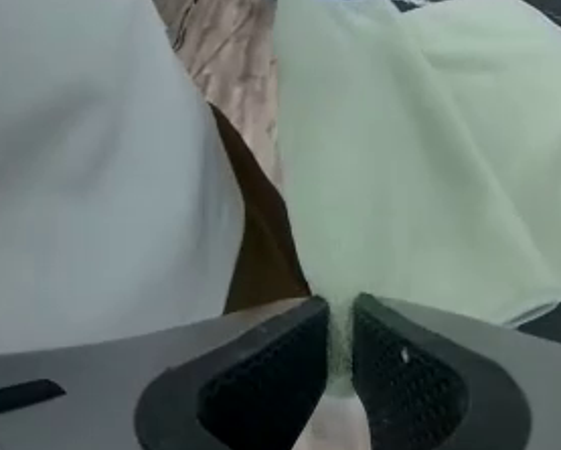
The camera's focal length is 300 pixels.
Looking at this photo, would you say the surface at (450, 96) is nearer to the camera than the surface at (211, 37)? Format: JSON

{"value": true}

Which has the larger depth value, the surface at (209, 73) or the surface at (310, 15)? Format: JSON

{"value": "surface at (209, 73)"}

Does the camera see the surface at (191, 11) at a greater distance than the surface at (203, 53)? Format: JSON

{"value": true}

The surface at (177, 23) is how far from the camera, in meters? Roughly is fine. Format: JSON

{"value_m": 2.3}

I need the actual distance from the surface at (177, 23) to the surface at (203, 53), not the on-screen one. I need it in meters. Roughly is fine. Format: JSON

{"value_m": 0.9}

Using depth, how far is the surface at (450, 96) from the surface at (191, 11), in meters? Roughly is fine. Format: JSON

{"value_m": 3.0}

